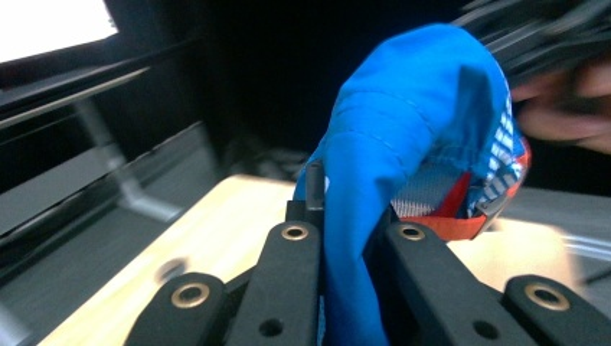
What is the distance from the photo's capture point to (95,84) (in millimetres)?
1089

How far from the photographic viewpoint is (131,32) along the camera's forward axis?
187.7 cm

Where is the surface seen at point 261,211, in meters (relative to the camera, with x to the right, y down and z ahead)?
(-0.080, 0.069, 0.572)

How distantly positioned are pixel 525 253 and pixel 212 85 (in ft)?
4.356

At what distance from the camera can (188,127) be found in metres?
2.543

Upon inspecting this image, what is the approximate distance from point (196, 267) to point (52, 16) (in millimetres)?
1690

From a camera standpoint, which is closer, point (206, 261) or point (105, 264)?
point (206, 261)

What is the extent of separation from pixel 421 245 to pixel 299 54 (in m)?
1.224

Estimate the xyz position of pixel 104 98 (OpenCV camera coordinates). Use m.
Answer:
(-1.248, -0.464, 1.927)

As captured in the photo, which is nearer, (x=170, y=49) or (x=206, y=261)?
(x=206, y=261)

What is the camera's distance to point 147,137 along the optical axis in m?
2.247

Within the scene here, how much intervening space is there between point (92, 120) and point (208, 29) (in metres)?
0.734

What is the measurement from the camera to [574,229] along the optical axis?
4.247 feet

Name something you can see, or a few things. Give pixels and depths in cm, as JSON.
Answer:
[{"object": "cloth", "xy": [352, 238], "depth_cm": 7.4}]

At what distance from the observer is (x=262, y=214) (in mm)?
565

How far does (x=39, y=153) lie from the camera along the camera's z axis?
4.983ft

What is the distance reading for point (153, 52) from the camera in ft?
4.084

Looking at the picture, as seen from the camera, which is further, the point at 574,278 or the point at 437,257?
the point at 574,278
